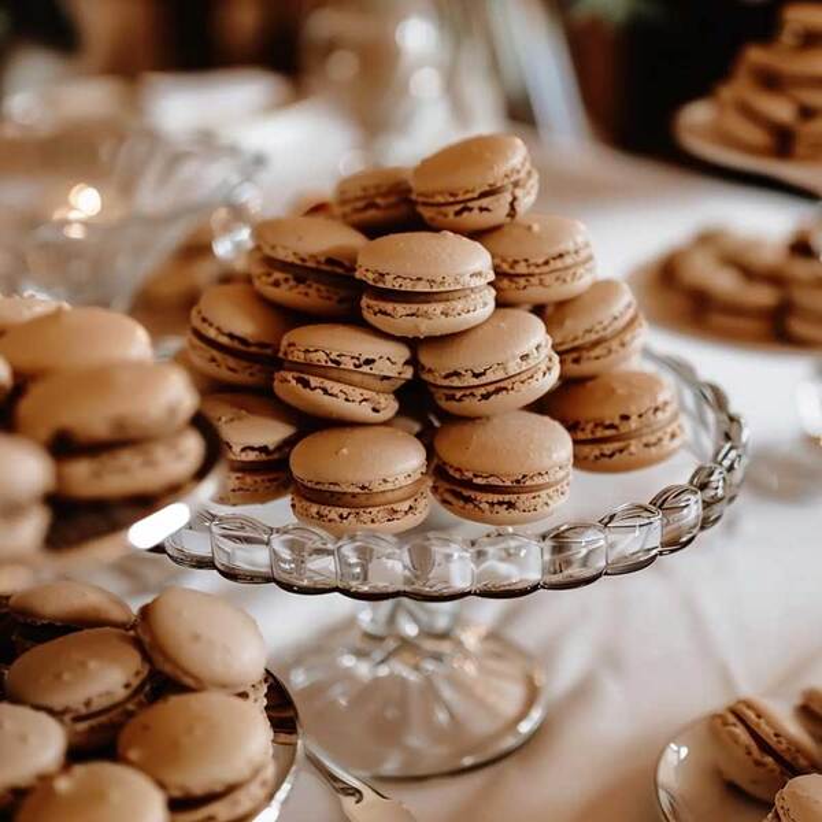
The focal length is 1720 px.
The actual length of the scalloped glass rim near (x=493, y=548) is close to 172 millimeters.
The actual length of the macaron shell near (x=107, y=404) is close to 46 millimeters.
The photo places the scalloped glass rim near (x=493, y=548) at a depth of 519 millimeters.
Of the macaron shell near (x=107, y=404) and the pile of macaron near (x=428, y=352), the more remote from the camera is the pile of macaron.
